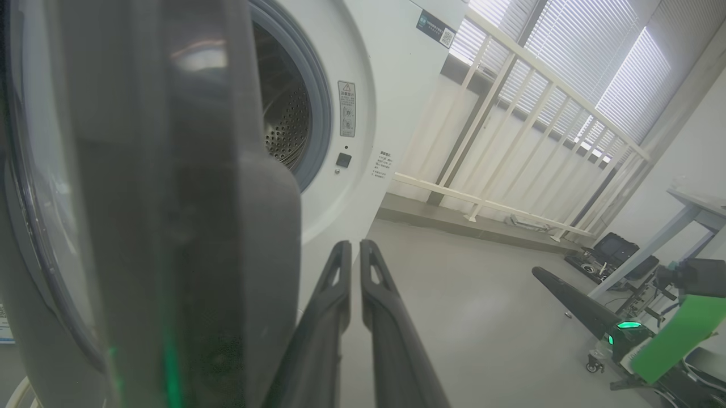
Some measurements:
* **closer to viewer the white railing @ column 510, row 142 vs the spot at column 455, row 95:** the spot at column 455, row 95
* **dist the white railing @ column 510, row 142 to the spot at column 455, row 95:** 525 mm
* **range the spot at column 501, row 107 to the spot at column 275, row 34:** 1563 mm
